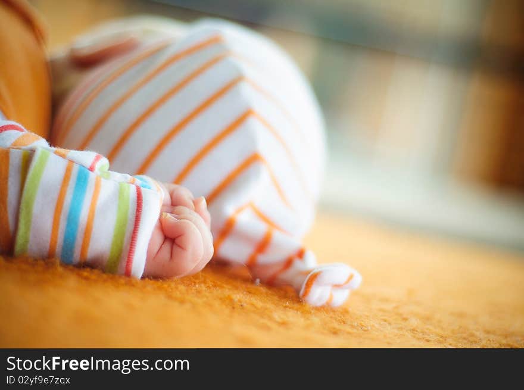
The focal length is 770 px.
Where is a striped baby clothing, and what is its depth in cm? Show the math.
Location: (218, 144)
Opposite edges: (121, 56), (359, 275)
Apparent size = √((359 − 121)² + (275 − 56)²) = 323 px
Physical size ≈ 17.0 cm
Depth = focal length × physical size / apparent size = 770 × 17.0 / 323 = 40.5 cm
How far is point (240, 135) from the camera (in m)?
0.40
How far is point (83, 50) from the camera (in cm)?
49.6
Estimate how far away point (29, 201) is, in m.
0.31
